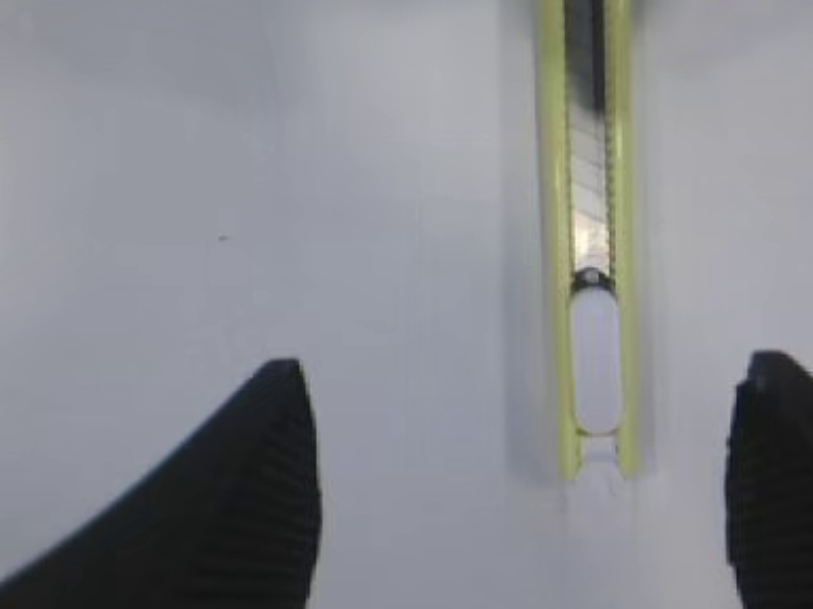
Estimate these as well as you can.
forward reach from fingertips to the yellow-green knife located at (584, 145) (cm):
6
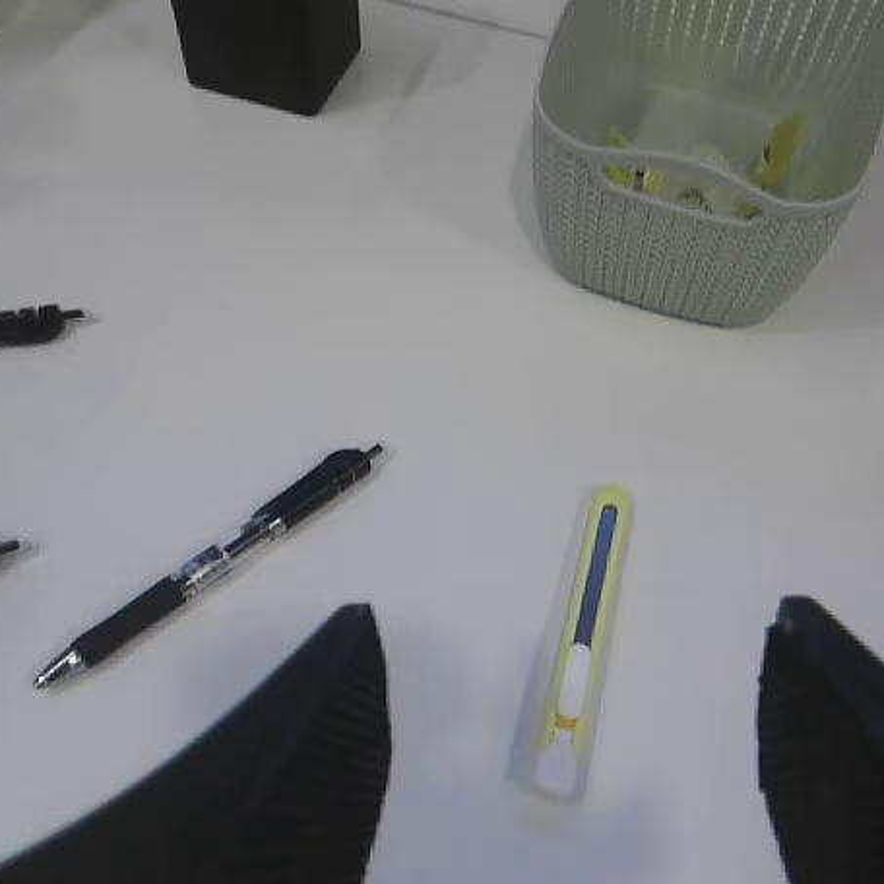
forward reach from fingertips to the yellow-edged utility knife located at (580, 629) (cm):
19
